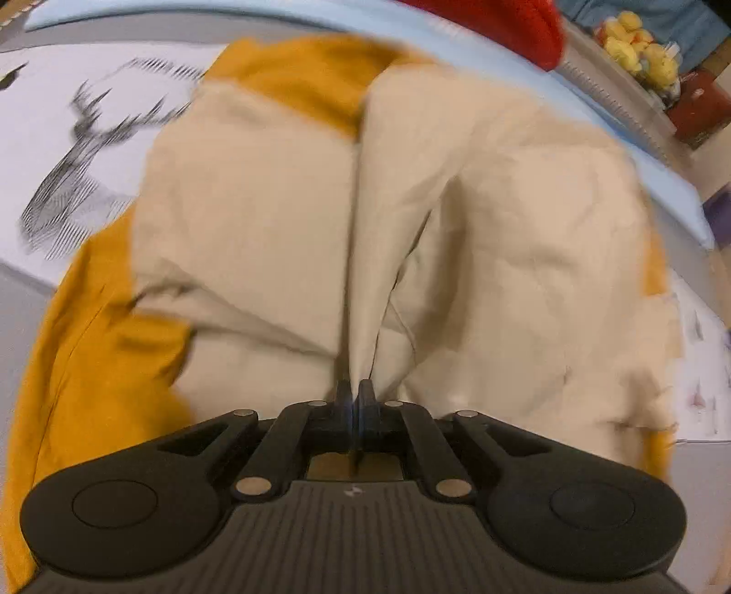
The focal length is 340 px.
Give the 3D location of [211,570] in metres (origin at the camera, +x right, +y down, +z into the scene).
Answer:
(-0.022, 0.040, 0.036)

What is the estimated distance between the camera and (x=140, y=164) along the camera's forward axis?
186mm

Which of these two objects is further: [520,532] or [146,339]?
[146,339]

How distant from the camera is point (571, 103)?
448 millimetres

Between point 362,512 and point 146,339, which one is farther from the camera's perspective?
point 146,339

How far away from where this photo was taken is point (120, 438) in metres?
0.126

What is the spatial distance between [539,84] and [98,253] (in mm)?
630

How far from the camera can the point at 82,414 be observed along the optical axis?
124 millimetres

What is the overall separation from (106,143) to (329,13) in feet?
1.124

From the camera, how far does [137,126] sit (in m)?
0.197

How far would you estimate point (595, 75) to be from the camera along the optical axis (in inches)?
28.89

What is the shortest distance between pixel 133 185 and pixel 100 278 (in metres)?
0.072

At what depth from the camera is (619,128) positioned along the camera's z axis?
59.2 cm

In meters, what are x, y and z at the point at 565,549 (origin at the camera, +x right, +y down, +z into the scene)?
(0.034, 0.040, 0.037)

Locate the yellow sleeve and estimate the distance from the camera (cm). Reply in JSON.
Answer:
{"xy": [105, 356], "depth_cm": 13.8}

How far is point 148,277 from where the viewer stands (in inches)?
5.88

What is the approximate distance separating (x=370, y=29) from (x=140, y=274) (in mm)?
425

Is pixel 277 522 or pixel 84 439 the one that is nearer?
pixel 277 522
